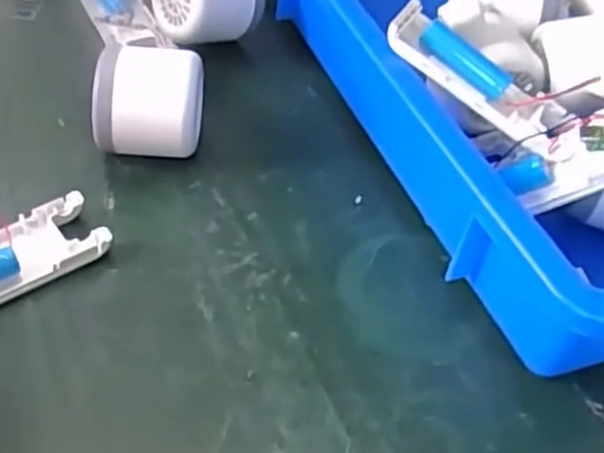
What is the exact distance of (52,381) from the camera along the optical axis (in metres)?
0.33

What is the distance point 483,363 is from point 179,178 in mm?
181

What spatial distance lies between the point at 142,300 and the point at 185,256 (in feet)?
0.11

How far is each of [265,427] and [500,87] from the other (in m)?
0.20

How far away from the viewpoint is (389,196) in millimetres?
417

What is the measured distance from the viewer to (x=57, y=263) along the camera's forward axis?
13.99 inches

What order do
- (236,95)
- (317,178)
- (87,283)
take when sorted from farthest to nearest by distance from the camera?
(236,95), (317,178), (87,283)

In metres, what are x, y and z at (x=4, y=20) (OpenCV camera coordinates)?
(-0.206, -0.142, 0.496)

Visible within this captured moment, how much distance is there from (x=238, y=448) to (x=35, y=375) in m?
0.09

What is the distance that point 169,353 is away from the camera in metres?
0.34

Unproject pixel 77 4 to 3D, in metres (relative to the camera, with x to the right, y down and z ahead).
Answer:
(-0.159, -0.156, 0.510)

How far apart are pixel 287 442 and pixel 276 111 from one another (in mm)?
207

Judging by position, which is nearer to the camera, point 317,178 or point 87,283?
point 87,283

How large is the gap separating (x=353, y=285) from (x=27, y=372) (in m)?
0.16

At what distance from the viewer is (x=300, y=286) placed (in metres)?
0.37

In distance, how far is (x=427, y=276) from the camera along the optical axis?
15.33 inches

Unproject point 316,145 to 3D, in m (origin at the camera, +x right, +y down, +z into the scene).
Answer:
(0.006, -0.047, 0.431)

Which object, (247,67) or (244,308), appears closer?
(244,308)

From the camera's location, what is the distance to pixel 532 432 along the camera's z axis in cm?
33.9

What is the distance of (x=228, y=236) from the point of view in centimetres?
38.9

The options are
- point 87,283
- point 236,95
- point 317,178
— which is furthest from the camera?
point 236,95

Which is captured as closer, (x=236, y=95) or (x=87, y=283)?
(x=87, y=283)

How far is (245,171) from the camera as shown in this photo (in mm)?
418
